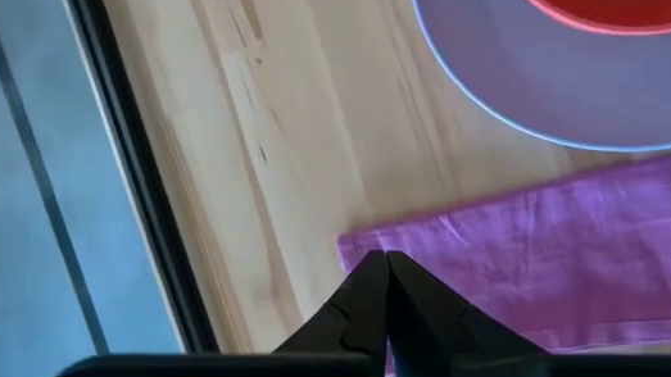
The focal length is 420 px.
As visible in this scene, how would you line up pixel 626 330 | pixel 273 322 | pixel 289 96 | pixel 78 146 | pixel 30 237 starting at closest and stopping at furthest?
pixel 626 330 < pixel 289 96 < pixel 273 322 < pixel 78 146 < pixel 30 237

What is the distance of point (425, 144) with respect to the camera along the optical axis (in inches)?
11.97

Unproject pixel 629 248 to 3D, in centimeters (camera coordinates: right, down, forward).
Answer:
(19.1, 3.9, 25.9)

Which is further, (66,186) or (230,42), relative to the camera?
(66,186)

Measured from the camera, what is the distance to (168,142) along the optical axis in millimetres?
383

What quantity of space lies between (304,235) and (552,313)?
0.195 metres

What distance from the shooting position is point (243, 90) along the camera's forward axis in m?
0.350

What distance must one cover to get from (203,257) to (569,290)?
0.303m

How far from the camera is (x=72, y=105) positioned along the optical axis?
157.6 cm

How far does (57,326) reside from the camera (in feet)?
5.836

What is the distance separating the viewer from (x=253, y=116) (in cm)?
35.0

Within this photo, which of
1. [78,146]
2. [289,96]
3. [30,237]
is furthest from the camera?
[30,237]

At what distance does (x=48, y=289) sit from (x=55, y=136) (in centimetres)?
65.0

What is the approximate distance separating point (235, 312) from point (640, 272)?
0.321 meters

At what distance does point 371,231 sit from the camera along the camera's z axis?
31.4 centimetres

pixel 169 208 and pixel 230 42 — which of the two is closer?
pixel 230 42

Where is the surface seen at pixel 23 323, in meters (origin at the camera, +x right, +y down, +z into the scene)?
(-1.365, 0.594, 1.852)

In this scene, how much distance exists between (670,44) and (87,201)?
70.61 inches

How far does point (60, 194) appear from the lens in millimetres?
1662

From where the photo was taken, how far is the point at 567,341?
0.274m

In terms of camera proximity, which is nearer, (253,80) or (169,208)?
(253,80)

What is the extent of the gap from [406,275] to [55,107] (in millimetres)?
1881

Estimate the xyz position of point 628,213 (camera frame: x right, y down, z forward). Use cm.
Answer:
(18.8, 1.6, 25.6)
